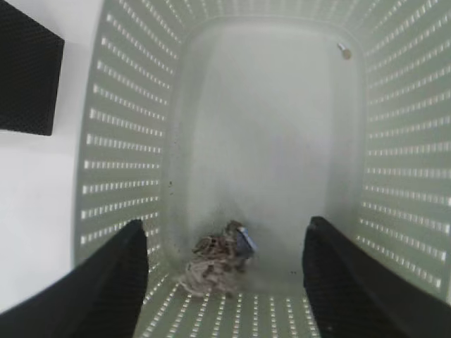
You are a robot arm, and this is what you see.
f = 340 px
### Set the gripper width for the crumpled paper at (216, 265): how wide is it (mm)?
37 mm.

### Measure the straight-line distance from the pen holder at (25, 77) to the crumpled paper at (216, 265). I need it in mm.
166 mm.

